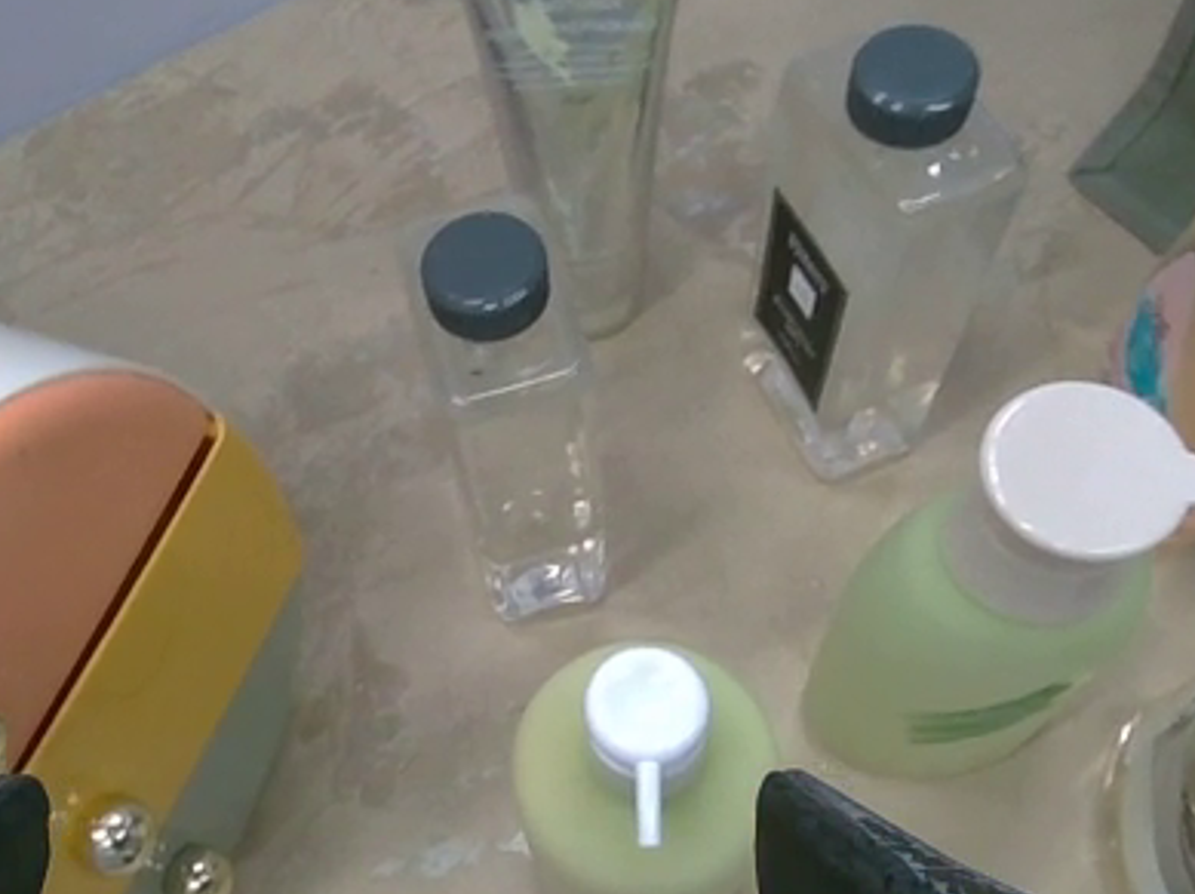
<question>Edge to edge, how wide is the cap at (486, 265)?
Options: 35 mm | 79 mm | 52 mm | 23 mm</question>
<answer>35 mm</answer>
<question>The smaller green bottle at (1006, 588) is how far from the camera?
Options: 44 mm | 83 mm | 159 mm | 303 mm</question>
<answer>303 mm</answer>
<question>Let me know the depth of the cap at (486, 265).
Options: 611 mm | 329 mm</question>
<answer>329 mm</answer>
